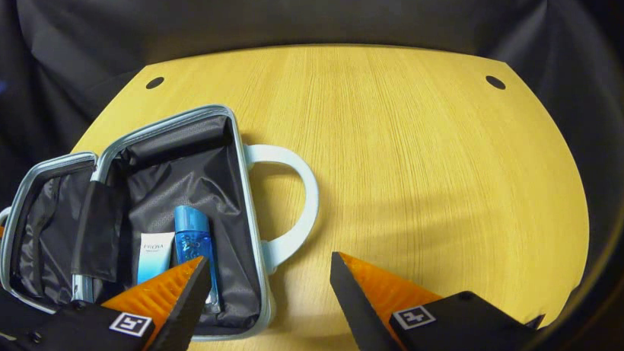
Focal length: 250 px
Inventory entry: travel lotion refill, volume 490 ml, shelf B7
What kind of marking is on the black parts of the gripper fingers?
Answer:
Black-and-white square markers
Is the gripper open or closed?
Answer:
Open
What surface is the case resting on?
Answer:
A light wooden tabletop
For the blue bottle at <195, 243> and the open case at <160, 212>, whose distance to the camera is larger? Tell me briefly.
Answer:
Probably the open case.
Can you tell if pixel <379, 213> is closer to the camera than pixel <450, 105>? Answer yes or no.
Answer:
Yes.
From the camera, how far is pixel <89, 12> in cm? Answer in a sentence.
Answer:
I'd say 31.2 centimeters.
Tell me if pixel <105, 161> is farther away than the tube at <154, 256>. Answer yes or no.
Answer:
Yes.
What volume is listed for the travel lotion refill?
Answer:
The listed volume is 490 ml.
